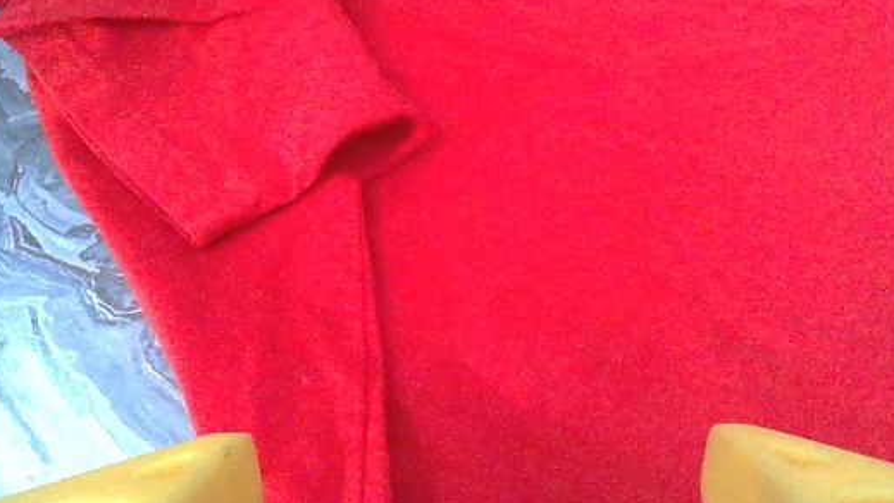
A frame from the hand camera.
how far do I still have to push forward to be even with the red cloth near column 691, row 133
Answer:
197 mm
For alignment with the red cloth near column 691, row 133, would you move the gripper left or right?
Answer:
Right
